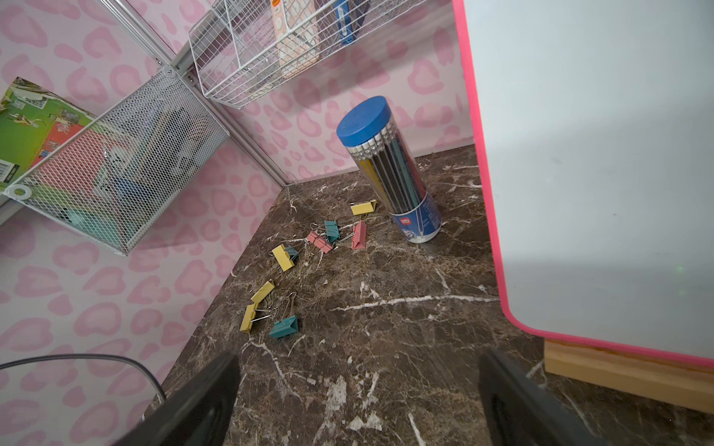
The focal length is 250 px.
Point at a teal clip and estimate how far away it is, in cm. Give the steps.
Pixel: (286, 327)
Edges: (269, 333), (297, 323)
Size in pixels = sqrt((297 - 269)**2 + (333 - 323)**2) = 30 px
True size ~ 5.2 cm
Distance from the camera = focal length * true size / size in pixels = 250 * 5.2 / 30 = 43.3 cm
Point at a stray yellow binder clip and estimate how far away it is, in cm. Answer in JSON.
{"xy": [249, 316], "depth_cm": 50.0}
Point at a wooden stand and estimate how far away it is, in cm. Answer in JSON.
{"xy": [628, 369], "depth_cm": 16.9}
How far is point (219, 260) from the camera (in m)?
0.717
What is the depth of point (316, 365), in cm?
37.4
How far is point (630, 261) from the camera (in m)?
0.155
